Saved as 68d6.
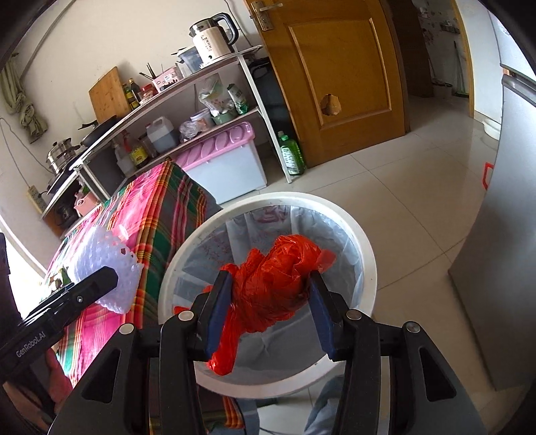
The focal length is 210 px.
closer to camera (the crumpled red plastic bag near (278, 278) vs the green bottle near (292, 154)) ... the crumpled red plastic bag
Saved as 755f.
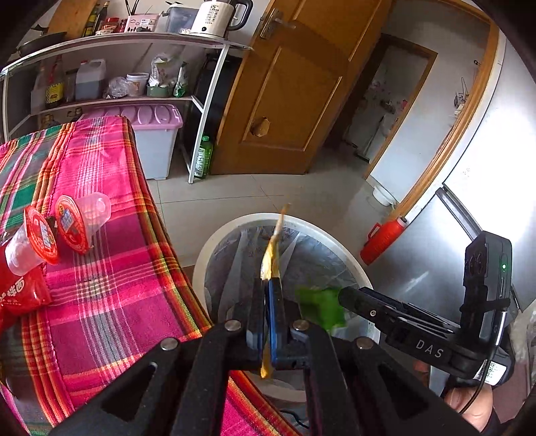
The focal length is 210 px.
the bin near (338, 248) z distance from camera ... 12 inches
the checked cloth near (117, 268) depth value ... 5 inches
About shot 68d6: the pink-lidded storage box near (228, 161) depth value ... 39 inches
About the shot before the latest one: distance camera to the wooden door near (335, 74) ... 31 inches
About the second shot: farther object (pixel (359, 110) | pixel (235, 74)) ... pixel (359, 110)
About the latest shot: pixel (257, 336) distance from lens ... 3 inches
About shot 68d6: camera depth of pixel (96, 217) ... 18 inches
